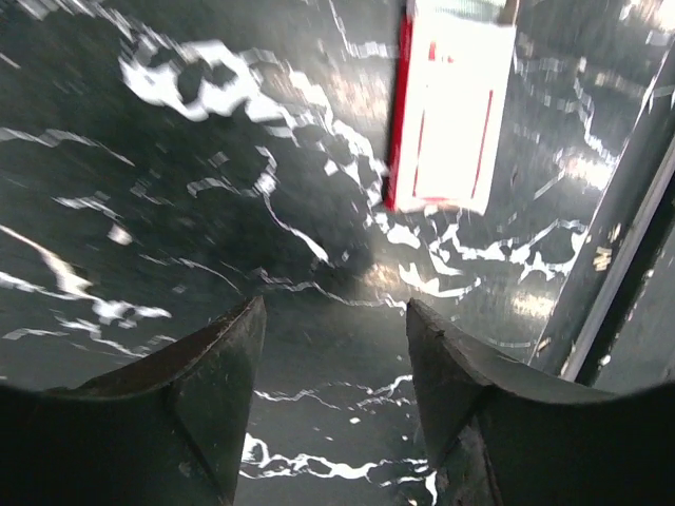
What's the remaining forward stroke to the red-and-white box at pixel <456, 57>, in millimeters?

Close to 65 mm.

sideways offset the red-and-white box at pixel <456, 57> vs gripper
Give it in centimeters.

4 cm right, approximately.

